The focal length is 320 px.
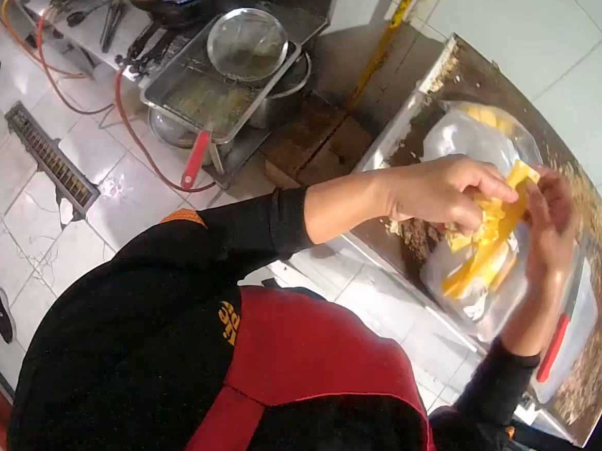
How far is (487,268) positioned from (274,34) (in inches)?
30.16

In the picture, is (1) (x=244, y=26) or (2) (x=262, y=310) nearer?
(2) (x=262, y=310)

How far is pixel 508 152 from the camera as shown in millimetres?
349

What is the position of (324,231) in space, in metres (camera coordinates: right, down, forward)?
(0.021, 0.005, 0.286)

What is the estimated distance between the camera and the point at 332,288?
52.15 inches

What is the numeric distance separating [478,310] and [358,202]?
324mm

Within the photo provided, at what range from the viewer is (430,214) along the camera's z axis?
0.781 feet

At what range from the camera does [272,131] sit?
49.81 inches

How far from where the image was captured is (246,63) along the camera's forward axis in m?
0.78

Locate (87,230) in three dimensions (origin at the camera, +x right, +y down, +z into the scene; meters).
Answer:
(-0.999, 0.041, 1.262)

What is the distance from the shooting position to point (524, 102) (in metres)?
0.58

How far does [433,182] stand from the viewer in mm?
238

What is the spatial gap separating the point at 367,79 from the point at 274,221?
99.3cm

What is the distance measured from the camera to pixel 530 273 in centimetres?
25.7

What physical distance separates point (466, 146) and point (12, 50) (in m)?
2.61

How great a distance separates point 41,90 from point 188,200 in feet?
4.38

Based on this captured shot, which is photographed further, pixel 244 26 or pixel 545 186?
pixel 244 26

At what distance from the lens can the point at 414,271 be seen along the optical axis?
466 mm

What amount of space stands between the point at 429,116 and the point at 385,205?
363 mm

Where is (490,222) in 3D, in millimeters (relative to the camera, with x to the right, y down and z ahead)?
(173, 1, 251)
